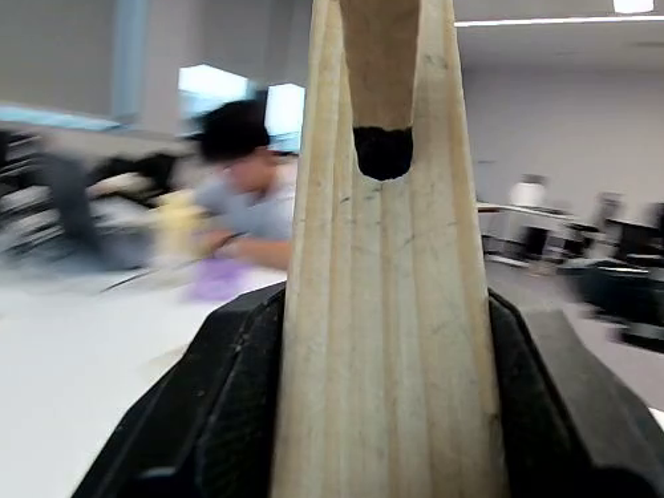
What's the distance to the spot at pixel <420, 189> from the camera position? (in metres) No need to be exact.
0.08
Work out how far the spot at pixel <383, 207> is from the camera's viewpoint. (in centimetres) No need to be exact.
8
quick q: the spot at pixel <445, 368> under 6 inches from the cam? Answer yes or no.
yes
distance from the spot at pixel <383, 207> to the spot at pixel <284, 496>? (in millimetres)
55
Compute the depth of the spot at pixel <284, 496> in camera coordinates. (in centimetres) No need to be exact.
7
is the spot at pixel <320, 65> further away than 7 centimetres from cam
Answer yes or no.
yes
